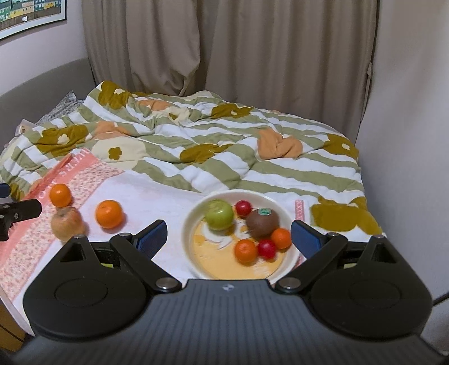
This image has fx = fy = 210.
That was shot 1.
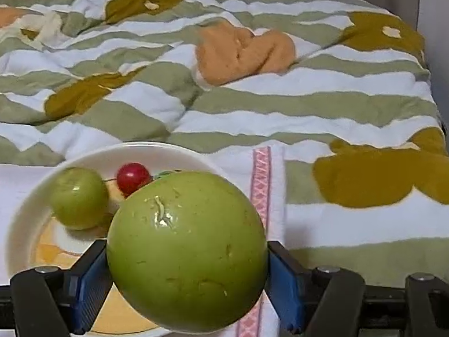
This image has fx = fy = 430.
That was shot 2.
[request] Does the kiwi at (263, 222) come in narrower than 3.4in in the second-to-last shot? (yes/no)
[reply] yes
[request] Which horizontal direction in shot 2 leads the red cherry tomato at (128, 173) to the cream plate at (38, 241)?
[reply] left
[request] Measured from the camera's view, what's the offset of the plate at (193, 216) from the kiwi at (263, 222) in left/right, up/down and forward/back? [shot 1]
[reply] left: 4.6in, up: 0.2in, forward: 1.2in
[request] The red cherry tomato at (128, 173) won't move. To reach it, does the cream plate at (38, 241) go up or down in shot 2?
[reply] up
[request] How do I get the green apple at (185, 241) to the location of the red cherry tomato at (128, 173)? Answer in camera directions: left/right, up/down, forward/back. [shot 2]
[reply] left: 2.0in, up: 0.1in, forward: 10.6in
